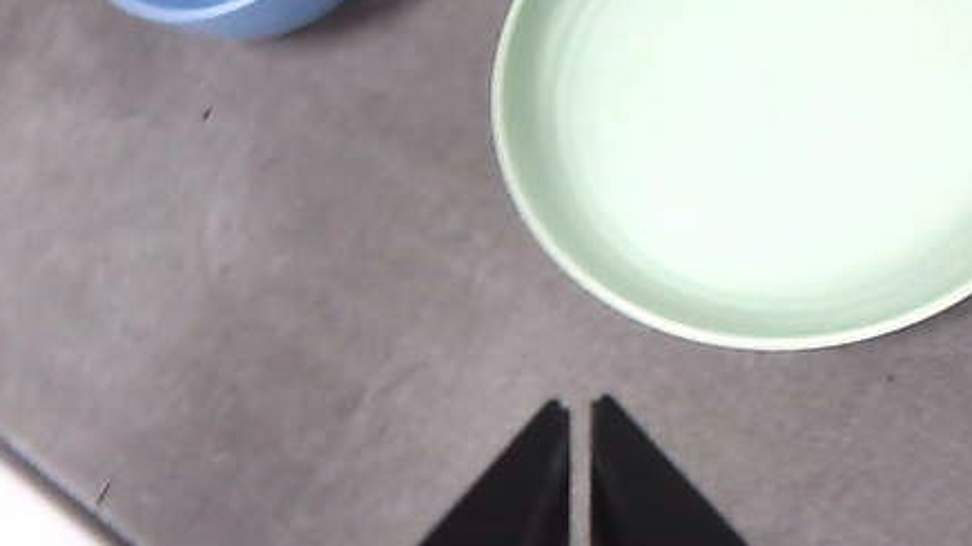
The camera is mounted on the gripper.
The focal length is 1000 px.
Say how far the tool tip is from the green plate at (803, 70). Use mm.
Approx. 259 millimeters.
